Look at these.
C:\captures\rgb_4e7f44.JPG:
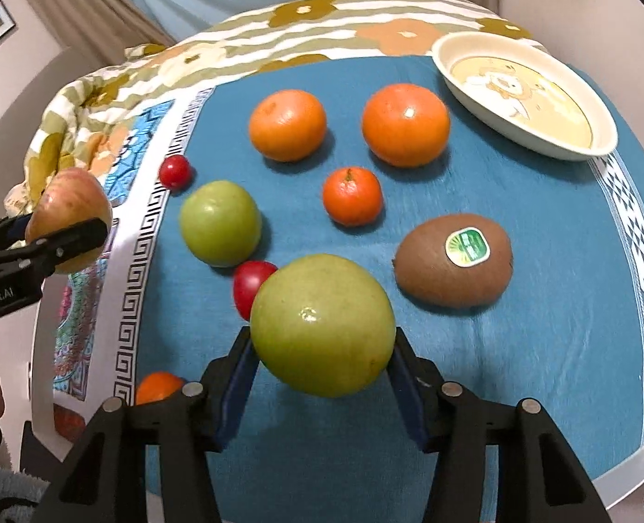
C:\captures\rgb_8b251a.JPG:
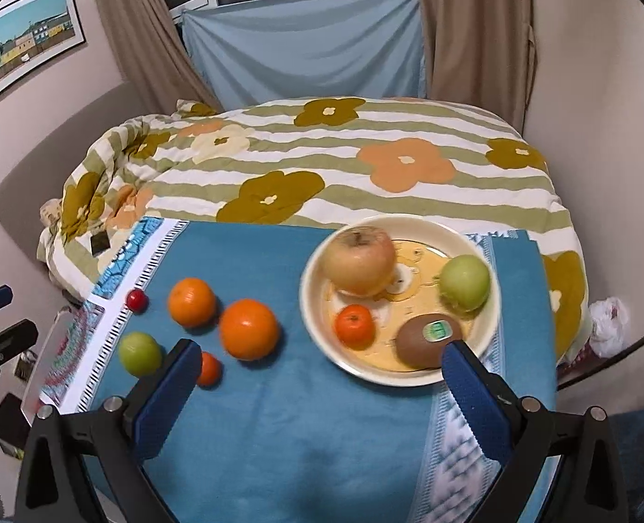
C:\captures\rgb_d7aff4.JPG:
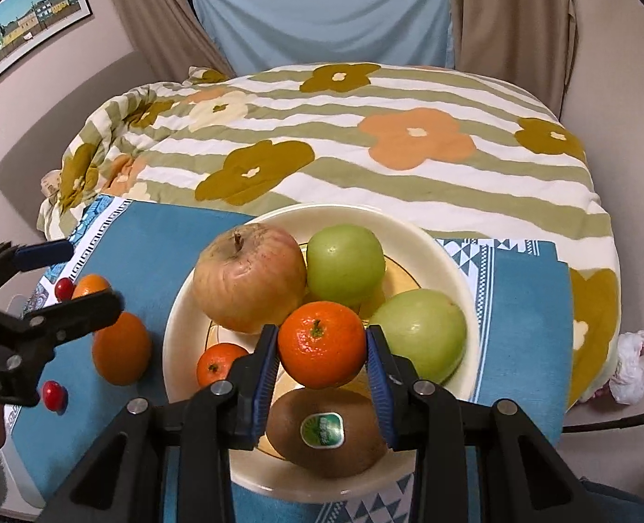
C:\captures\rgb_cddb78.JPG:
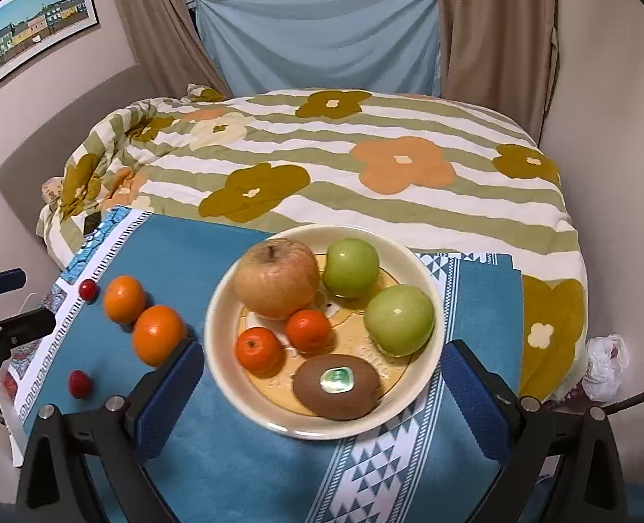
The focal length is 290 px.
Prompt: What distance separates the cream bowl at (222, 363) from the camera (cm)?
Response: 21.1

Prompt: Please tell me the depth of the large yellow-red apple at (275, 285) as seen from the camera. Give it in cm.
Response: 21.2

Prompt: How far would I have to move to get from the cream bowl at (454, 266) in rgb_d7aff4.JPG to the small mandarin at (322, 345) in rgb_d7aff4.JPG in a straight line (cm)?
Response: 10.8

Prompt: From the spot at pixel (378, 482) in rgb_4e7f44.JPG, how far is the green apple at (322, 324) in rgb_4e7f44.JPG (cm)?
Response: 10.9

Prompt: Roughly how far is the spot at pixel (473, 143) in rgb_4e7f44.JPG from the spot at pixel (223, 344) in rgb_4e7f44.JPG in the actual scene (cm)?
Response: 23.4

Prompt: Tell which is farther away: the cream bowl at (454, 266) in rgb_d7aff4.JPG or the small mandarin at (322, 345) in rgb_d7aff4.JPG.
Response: cream bowl

